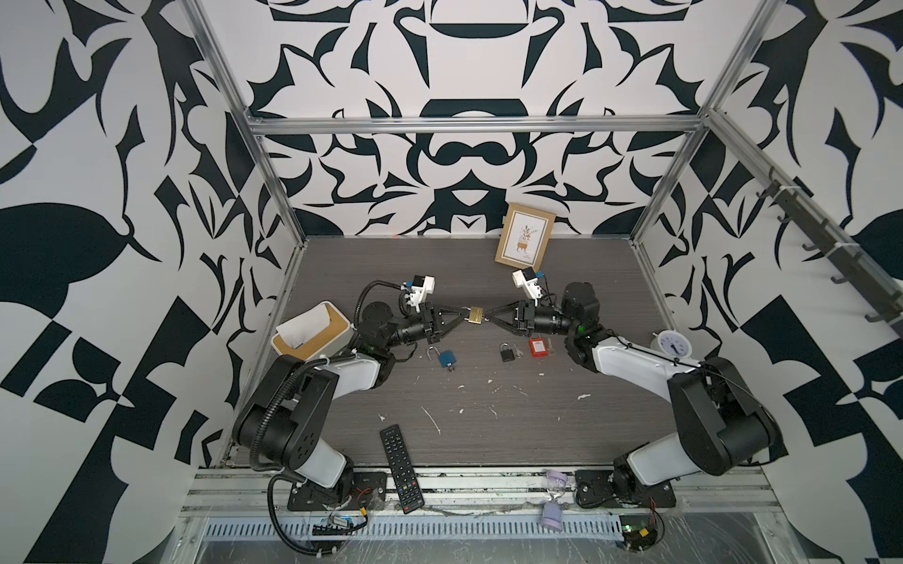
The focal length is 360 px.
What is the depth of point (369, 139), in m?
1.001
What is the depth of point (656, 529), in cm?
72.1
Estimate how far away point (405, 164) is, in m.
1.074
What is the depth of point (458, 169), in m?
1.085
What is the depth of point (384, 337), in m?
0.699
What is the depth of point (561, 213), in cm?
121.3
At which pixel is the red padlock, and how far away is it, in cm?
(538, 347), 96.1 cm
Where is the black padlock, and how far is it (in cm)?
(507, 353), 96.3 cm
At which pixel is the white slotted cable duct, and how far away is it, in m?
(454, 529), 0.716 m
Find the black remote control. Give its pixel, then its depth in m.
(409, 492), 0.742 m
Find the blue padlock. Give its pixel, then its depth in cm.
(446, 357), 96.1 cm
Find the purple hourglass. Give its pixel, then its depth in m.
(551, 519), 0.699 m
